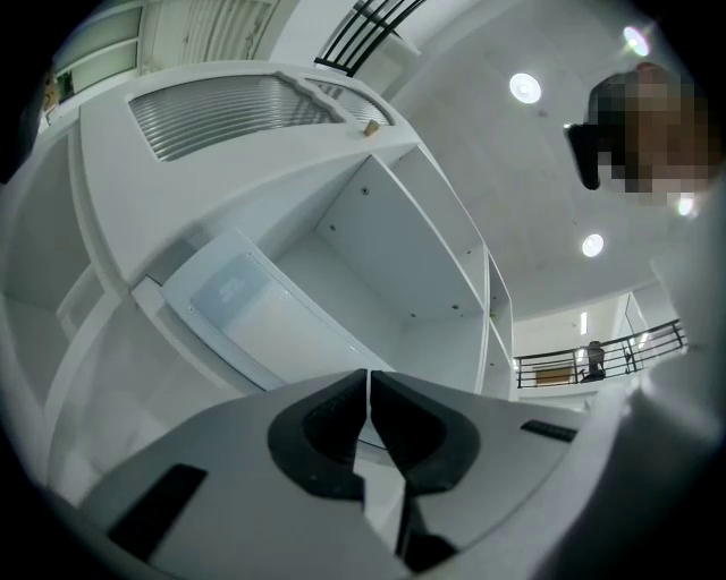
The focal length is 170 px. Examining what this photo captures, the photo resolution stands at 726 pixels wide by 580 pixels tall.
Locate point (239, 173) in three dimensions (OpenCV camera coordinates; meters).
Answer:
(-0.091, -0.084, 0.095)

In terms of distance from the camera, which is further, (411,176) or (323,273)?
(411,176)

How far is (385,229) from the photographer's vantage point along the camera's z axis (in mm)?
320

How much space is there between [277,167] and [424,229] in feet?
0.807

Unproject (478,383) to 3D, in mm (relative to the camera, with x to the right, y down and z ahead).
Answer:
(202, 171, 249)

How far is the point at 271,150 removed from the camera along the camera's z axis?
0.114 m

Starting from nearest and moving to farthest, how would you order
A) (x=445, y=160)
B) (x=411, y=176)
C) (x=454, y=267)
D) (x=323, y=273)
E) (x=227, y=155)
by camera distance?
(x=227, y=155) → (x=454, y=267) → (x=323, y=273) → (x=411, y=176) → (x=445, y=160)

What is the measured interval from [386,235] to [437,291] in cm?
17.0

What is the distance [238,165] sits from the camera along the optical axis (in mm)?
95

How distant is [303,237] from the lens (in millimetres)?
379

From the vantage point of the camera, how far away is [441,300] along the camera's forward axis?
37.9 centimetres

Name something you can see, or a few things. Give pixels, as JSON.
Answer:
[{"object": "flat box", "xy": [251, 305]}]

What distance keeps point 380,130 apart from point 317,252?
29.4 centimetres

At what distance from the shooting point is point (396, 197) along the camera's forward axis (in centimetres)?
26.7

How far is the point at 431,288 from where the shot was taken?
1.210 ft

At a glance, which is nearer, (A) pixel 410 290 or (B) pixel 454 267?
(B) pixel 454 267

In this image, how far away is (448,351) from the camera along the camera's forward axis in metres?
0.340

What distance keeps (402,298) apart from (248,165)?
40.7 centimetres
